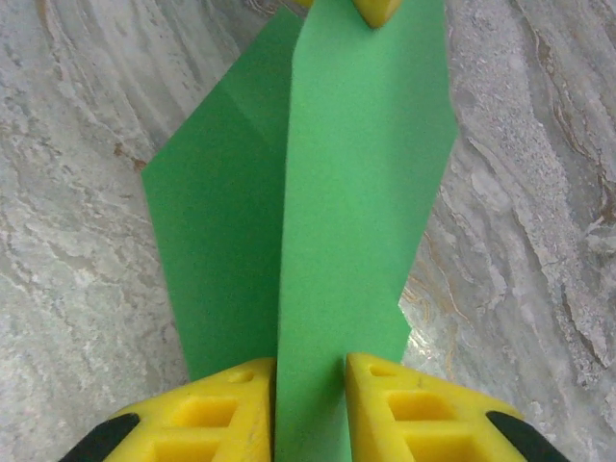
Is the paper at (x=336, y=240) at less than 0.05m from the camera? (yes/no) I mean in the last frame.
no
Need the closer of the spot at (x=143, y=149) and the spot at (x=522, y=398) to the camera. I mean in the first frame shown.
Should be the spot at (x=143, y=149).
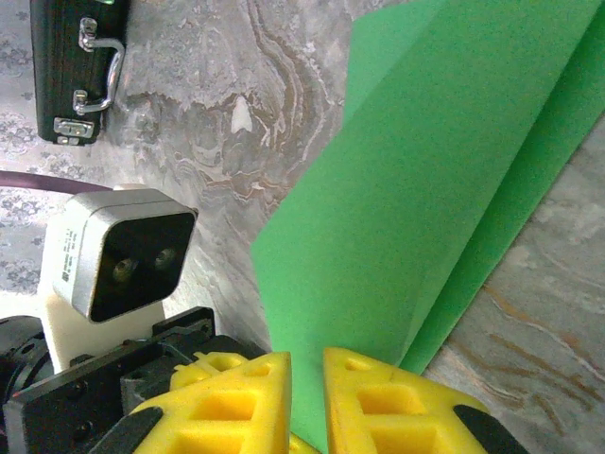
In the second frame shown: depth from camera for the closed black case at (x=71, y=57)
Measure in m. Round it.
About 0.36m from the camera.
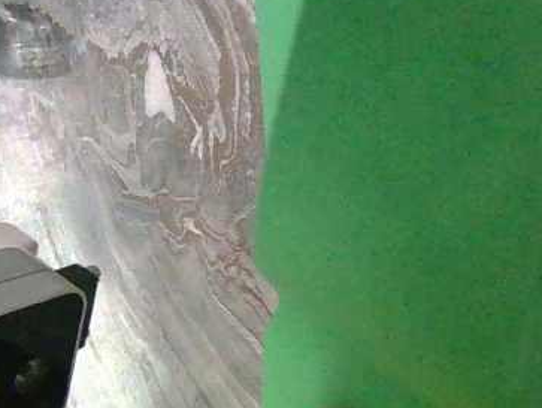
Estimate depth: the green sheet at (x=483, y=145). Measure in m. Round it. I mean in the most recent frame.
It's roughly 0.06m from the lens.
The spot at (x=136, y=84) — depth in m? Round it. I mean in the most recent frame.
Approximately 0.17m.
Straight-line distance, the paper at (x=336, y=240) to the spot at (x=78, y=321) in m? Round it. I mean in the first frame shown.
They're about 0.07m apart.
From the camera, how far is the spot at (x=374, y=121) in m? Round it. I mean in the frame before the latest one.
Roughly 0.11m.
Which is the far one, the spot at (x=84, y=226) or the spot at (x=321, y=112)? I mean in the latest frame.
The spot at (x=84, y=226) sits farther back.
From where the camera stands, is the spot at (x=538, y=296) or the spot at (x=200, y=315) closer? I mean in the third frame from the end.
It's the spot at (x=200, y=315).
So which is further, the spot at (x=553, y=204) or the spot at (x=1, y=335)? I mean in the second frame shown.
The spot at (x=1, y=335).
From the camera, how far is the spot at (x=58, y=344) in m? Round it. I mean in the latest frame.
Estimated at 0.14m.
